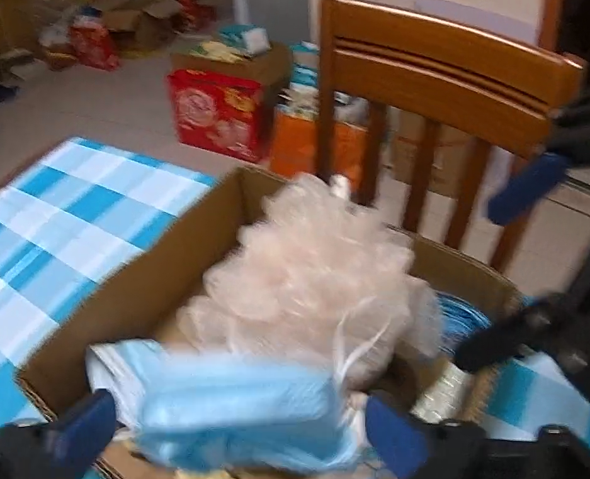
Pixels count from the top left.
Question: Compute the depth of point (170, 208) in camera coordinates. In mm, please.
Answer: around 490 millimetres

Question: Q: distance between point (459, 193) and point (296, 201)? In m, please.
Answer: around 0.470 metres

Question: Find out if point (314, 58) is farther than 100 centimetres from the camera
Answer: yes

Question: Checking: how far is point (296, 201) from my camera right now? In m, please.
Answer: around 0.291 metres

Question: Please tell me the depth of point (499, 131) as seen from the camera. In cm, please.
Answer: around 58.5 centimetres

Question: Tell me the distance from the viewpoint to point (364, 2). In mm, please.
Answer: around 632 millimetres

